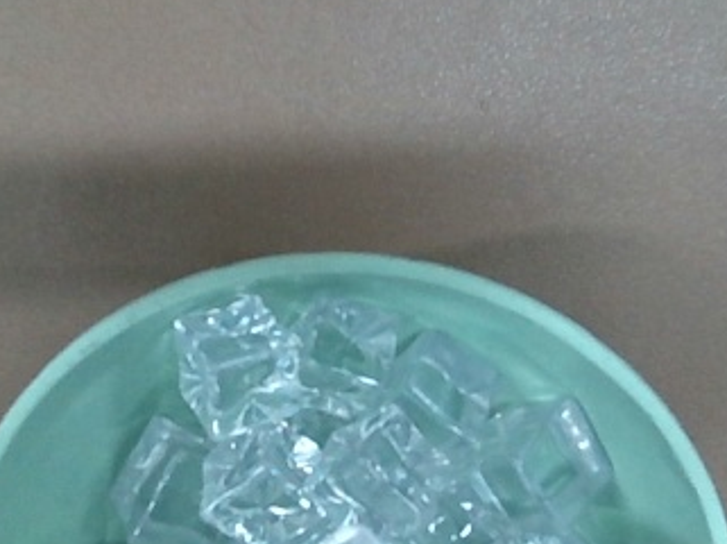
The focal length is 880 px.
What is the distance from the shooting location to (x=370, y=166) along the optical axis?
0.19 metres

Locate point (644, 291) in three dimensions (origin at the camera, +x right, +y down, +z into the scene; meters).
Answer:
(0.061, 0.004, 0.189)

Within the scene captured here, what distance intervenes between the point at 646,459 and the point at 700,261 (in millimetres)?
53

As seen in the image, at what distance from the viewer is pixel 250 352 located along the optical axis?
16.6 cm

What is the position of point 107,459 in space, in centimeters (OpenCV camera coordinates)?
(-5.0, 3.7, 17.0)

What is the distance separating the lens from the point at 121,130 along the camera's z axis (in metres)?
0.19

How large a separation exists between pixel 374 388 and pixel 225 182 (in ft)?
0.18

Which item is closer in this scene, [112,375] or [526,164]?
[112,375]

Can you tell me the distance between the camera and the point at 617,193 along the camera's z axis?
18.6cm

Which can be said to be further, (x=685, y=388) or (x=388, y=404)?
(x=685, y=388)

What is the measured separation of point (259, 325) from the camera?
164 millimetres

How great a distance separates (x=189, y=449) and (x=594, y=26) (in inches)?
4.65

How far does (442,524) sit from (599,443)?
0.04 metres

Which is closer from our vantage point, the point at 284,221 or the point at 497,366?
the point at 497,366

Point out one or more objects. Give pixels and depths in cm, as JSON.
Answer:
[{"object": "green bowl", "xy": [41, 472], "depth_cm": 15.7}]

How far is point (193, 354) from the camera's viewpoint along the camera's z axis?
6.45 inches

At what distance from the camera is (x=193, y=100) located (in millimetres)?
188

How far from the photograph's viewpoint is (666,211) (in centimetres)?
18.6
